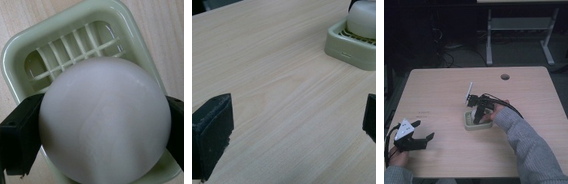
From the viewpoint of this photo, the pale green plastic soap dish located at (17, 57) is 9.8 centimetres away.
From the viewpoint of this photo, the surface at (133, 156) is 6.9 centimetres away.
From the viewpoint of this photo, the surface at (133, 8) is 12.7 centimetres away.
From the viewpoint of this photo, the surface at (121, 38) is 10.1 centimetres away.
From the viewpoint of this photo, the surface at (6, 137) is 6.2 centimetres away.
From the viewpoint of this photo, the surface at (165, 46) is 13.1 centimetres away.
